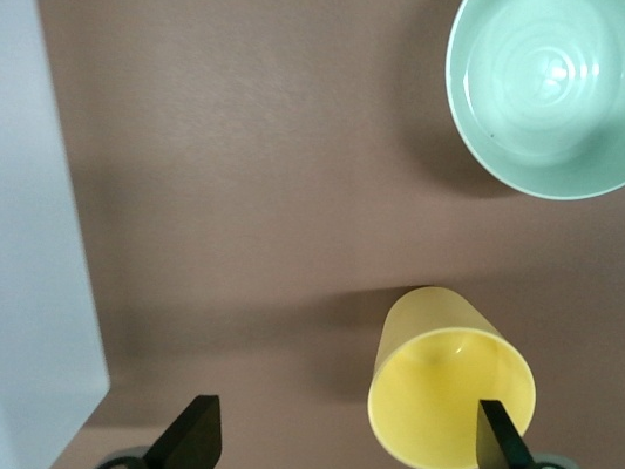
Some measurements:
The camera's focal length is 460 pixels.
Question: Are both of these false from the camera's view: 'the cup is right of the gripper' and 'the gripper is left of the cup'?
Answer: No.

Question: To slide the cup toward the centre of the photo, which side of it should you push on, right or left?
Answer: Right.

